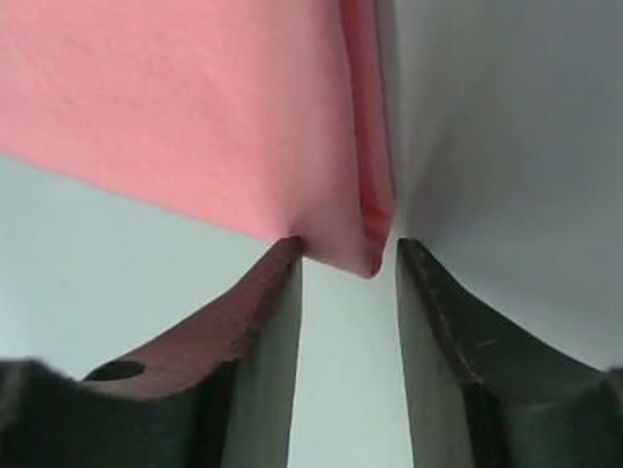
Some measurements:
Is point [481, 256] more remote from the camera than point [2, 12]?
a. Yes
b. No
b.

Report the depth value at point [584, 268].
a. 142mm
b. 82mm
a.

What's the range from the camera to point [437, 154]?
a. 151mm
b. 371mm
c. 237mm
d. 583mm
a.

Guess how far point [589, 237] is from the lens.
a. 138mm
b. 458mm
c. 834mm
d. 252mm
a.

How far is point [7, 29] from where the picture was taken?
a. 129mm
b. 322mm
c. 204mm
c.

